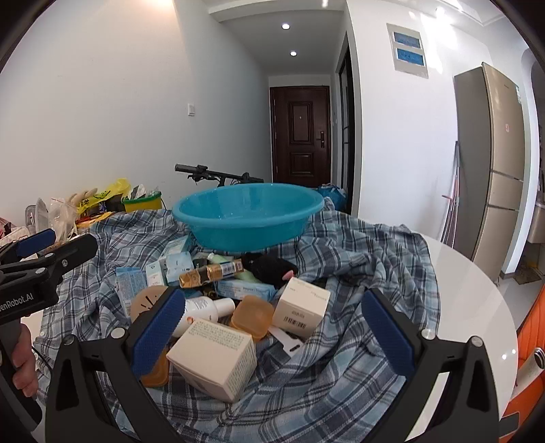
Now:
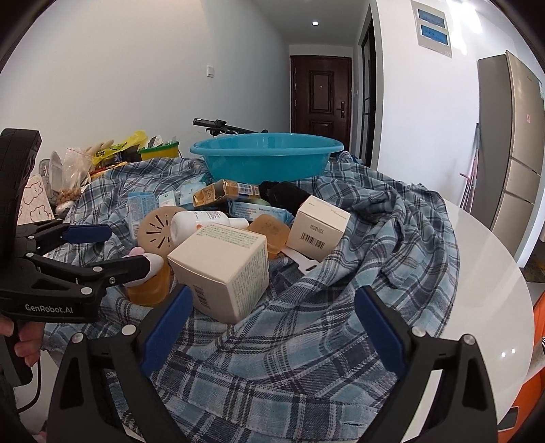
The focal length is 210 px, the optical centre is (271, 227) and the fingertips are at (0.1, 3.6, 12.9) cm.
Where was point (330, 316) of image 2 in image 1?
[312, 395]
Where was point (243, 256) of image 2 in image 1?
[233, 359]
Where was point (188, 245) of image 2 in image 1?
[183, 345]
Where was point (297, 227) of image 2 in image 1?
[280, 311]
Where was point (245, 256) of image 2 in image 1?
[234, 359]
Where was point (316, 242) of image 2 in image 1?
[298, 323]
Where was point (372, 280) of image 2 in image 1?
[351, 356]
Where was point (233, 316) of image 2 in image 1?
[229, 399]
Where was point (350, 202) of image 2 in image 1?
[332, 269]
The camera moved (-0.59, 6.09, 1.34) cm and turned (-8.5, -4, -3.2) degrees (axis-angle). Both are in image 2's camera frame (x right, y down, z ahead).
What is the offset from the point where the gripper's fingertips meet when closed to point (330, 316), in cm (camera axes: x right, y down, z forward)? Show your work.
Match in image 1: (312, 395)
Lens distortion: too large to triangulate
Depth ≈ 14.0 cm
Right of the camera ≈ 4.4 cm
Down from the camera ≈ 6.5 cm
Offset = (right, down, depth) - fingertips = (4.4, 6.5, 14.0) - (0.1, 3.6, 12.9) = (4.3, 2.9, 1.1) cm
Between the fingers? no
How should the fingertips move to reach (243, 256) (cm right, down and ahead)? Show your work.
Match in image 1: (233, 359)
Lens distortion: too large to triangulate
Depth ≈ 14.5 cm
Right of the camera = (x - centre x) × depth / focal length = (243 - 271) × 14.5 / 210 = -1.9 cm
Down from the camera = (y - centre y) × depth / focal length = (256 - 227) × 14.5 / 210 = 2.0 cm
Offset = (right, down, depth) - fingertips = (-1.9, 2.0, 14.5) - (0.1, 3.6, 12.9) = (-2.0, -1.6, 1.6) cm
Between the fingers? no
